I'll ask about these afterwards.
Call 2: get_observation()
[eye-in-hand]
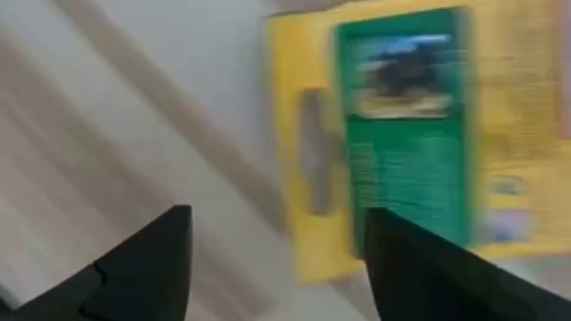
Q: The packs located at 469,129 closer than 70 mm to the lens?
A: No.
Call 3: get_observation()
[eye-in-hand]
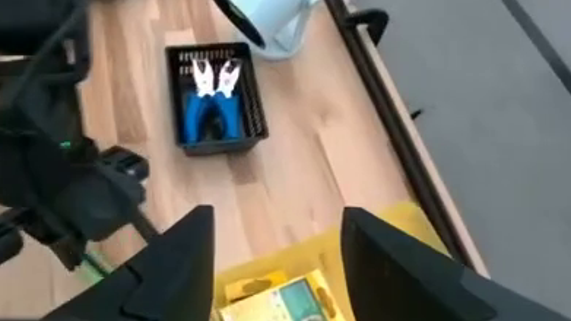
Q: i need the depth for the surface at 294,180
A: Around 608 mm.
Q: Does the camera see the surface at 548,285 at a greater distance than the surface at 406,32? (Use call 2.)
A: Yes.
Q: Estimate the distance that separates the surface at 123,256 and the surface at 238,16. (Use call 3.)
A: Around 337 mm.
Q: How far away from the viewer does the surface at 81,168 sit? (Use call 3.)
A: Around 341 mm.
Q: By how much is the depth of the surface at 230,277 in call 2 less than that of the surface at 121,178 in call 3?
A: 240 mm.
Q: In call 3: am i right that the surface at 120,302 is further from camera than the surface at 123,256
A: No.
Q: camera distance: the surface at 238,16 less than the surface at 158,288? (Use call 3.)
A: No.
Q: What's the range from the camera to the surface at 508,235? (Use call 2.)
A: Around 128 mm.
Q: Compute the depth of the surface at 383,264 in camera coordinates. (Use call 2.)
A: Around 95 mm.
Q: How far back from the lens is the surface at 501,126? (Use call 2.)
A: Around 121 mm.
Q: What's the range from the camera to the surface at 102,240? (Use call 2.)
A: Around 138 mm.
